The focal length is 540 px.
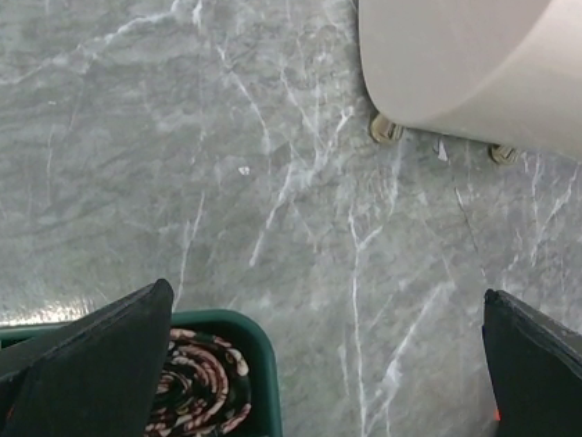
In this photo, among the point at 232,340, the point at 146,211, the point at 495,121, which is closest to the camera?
the point at 232,340

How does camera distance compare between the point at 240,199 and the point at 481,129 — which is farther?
the point at 240,199

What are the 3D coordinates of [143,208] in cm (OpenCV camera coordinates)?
(-9.2, -0.6, 35.3)

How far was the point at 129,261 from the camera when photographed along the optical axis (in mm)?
342

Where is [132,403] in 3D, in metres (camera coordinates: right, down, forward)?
(-0.036, 0.042, 0.125)

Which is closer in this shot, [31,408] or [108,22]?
[31,408]

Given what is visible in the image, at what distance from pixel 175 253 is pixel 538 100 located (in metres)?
0.238

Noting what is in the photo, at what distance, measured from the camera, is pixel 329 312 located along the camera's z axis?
0.381 m

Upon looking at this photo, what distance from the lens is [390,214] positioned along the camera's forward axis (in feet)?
1.379

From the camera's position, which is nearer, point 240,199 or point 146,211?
point 146,211

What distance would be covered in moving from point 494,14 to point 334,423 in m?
0.272

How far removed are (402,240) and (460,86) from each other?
15.1cm

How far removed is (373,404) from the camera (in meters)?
0.377

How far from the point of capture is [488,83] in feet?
0.920

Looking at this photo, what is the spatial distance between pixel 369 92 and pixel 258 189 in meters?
0.113

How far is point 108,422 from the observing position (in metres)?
0.114

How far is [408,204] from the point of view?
42.9cm

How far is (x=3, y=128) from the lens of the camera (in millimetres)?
335

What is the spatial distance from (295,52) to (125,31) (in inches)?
4.85

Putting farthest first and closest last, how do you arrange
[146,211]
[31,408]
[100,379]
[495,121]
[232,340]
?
[146,211], [495,121], [232,340], [100,379], [31,408]

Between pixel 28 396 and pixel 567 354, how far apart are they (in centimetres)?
8.9

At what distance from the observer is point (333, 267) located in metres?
0.392

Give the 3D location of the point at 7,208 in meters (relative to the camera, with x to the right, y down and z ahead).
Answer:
(-0.160, -0.005, 0.325)
